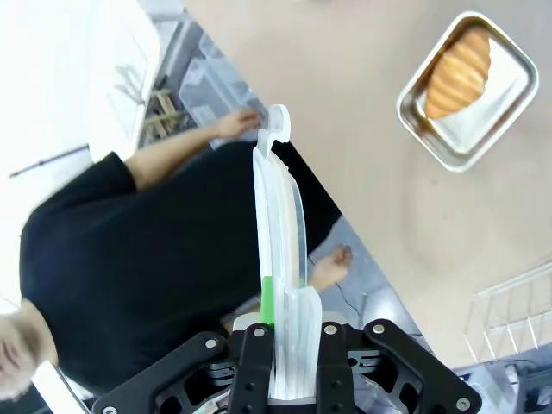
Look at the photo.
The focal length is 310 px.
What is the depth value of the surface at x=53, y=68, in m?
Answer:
1.374
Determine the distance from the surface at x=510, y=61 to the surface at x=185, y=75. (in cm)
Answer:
208.4
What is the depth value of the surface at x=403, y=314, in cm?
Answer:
167.2
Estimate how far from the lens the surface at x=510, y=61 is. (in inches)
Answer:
11.3
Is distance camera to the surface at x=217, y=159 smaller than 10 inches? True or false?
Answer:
False.
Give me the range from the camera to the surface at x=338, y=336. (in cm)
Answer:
9.8
